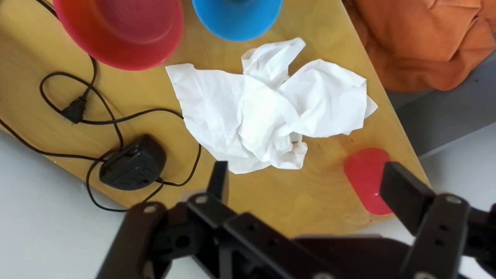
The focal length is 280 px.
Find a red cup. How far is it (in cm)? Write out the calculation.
Location: (366, 182)
Edges: (366, 148), (368, 211)
Size in the image = sqrt((368 - 366)**2 + (211 - 148)**2) = 63 px
Actual size ~ 9.8 cm
Depth = focal length * actual size / size in the image = 280 * 9.8 / 63 = 43.6 cm
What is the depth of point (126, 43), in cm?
32.6
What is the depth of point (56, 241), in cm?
42.6
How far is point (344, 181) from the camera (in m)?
0.504
